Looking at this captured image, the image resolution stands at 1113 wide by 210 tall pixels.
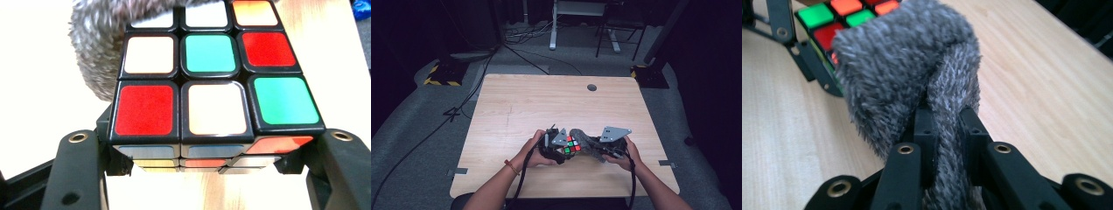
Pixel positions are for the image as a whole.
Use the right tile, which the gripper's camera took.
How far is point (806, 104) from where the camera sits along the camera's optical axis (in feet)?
0.651

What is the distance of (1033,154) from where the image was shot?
0.220 m

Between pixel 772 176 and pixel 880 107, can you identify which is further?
pixel 772 176

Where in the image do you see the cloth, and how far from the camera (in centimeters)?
(912, 73), 8.6 centimeters

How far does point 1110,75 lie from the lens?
34.3 cm

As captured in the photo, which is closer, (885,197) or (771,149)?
(885,197)

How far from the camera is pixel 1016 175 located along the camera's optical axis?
56 millimetres

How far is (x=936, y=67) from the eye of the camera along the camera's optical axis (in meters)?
0.091

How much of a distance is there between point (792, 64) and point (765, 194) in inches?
5.61

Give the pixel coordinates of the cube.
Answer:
[830, 21]

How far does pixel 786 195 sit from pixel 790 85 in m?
0.115

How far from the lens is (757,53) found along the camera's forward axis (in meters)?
0.221

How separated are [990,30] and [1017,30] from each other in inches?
2.43

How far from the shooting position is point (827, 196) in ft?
0.173

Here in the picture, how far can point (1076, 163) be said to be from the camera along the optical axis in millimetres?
225

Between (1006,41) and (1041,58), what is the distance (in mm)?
67

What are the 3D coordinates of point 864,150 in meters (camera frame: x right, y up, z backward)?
(-0.060, -0.044, -0.185)

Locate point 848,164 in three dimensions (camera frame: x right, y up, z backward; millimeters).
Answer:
(-73, -55, -175)
